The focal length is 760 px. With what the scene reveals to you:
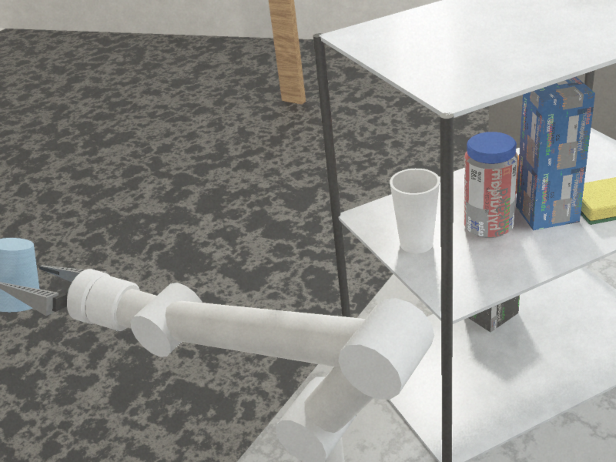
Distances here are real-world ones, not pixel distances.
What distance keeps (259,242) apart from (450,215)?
2.137 m

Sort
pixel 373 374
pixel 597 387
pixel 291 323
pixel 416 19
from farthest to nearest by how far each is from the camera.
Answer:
pixel 597 387
pixel 416 19
pixel 291 323
pixel 373 374

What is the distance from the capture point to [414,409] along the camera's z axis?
46.06 inches

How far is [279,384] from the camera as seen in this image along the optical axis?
230.0cm

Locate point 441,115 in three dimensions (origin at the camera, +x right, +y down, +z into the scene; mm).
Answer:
(134, -116, 758)

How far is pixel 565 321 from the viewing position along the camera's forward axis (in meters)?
1.293

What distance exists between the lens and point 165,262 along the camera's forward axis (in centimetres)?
287.8

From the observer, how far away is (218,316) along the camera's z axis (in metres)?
0.972

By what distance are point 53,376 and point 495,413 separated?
1702 millimetres

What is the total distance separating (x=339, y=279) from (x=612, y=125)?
75.9cm

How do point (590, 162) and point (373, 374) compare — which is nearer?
point (373, 374)

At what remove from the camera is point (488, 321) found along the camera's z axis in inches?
50.39

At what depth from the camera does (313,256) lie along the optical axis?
9.239 feet

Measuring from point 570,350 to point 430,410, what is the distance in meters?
0.264

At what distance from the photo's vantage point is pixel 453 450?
3.609 ft

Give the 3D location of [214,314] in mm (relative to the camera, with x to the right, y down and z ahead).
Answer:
(-121, 108, 979)

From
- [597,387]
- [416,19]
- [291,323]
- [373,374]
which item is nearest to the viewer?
[373,374]

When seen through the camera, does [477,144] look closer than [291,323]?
No

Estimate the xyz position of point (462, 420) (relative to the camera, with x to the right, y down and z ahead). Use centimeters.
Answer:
(23.3, 28.5, 114.3)

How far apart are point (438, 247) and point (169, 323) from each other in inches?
15.13

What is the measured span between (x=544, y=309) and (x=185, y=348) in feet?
4.695

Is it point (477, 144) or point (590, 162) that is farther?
point (590, 162)

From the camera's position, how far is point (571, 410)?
1.142m
